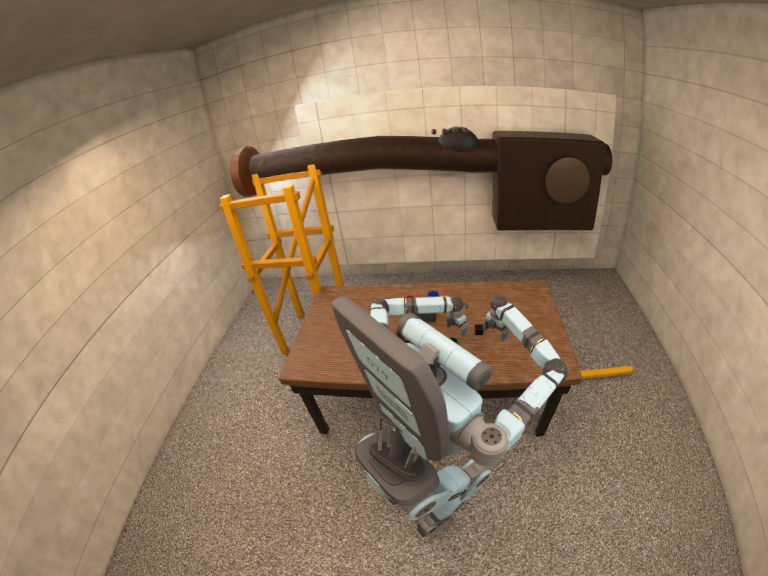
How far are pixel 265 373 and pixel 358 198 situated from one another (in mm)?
1747

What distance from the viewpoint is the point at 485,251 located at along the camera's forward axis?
299.3cm

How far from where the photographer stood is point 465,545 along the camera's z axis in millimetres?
1532

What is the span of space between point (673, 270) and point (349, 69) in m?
3.379

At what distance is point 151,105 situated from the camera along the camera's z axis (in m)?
2.136

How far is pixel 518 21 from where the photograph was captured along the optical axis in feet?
6.924

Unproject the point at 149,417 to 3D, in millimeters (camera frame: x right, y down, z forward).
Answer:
(-1913, 1056, 2175)

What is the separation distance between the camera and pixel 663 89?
188.2cm

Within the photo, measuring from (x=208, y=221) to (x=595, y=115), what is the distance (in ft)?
12.072

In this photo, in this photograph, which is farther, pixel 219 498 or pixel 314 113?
pixel 314 113

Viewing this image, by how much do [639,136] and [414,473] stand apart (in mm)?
3530

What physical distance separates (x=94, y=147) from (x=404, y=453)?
2746 millimetres

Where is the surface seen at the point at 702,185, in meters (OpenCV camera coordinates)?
(2.424, -0.780, 1.693)

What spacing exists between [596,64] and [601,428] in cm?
305.7

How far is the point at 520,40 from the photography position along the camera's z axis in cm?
221.5

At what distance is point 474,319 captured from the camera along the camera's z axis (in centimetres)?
204.9

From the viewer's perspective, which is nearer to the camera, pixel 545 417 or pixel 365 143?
pixel 545 417

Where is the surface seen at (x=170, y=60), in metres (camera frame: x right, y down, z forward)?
(-1.987, -2.118, 2.223)

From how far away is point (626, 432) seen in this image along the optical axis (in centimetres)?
186.4

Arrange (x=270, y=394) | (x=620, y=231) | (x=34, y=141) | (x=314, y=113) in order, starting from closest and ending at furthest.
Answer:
(x=34, y=141) < (x=314, y=113) < (x=270, y=394) < (x=620, y=231)

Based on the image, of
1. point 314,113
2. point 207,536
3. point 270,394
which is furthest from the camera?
point 270,394

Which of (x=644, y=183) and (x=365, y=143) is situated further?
(x=644, y=183)

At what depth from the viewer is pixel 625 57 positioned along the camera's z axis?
6.733ft
